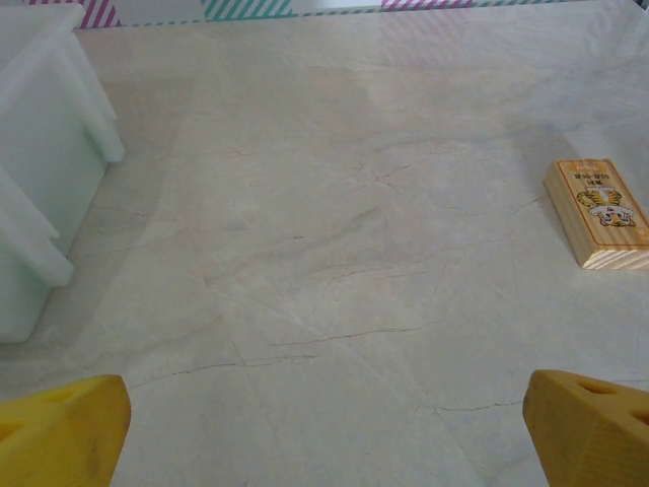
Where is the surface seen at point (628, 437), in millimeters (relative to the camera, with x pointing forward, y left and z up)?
(64, -50, -31)

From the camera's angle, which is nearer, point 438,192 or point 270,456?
point 270,456

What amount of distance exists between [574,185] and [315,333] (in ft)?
0.487

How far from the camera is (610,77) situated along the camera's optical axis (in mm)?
277

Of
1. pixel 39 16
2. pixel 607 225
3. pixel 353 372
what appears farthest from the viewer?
pixel 39 16

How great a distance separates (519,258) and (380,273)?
66 mm

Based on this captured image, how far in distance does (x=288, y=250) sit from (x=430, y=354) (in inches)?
3.25

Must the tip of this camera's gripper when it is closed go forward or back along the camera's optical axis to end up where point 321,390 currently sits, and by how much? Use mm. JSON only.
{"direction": "forward", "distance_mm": 62}

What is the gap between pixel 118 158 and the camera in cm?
24.7

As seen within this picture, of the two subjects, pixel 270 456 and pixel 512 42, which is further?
pixel 512 42

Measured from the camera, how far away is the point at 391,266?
189 mm

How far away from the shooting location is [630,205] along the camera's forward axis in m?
0.186

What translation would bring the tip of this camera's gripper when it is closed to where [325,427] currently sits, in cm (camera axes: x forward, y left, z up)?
(5.3, 0.0, -3.2)

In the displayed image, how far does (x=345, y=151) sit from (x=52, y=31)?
16.0cm

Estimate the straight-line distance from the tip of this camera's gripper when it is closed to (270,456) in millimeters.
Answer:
66

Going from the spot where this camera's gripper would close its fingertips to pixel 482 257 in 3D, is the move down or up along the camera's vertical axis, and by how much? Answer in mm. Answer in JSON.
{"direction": "up", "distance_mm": 29}

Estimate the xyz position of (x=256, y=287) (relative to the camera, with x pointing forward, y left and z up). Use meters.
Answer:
(0.186, 0.030, -0.020)

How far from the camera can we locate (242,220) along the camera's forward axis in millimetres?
213

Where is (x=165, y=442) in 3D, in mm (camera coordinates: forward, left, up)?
(146, 57, -73)

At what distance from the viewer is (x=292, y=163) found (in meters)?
0.239

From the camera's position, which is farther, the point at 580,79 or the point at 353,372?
the point at 580,79

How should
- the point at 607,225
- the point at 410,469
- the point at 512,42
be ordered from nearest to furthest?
the point at 410,469, the point at 607,225, the point at 512,42

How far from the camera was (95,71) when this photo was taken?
327mm

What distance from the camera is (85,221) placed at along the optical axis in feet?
0.716

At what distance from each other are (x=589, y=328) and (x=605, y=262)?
3.5 centimetres

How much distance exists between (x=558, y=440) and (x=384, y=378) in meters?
0.079

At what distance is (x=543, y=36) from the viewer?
0.320 meters
